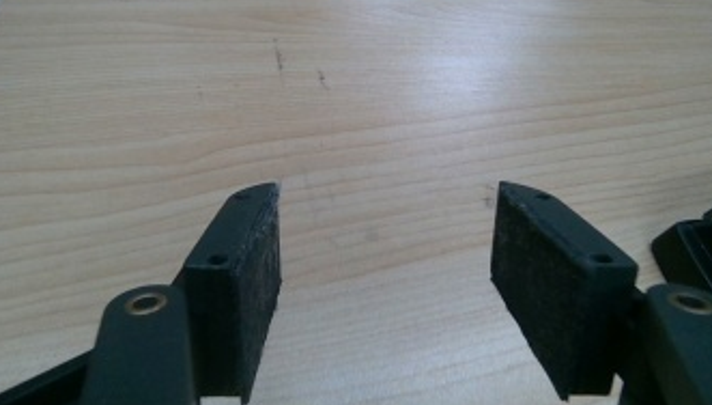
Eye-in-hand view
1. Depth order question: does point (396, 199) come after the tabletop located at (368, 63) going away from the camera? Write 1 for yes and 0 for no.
0
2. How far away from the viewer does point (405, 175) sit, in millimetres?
Approximately 216 mm.
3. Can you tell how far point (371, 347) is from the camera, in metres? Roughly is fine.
It's 0.16 m away.
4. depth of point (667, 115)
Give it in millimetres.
Roughly 270 mm from the viewpoint.
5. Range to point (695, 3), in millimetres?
The camera is 361 mm from point (695, 3).
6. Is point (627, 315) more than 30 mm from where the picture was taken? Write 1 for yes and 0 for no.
1
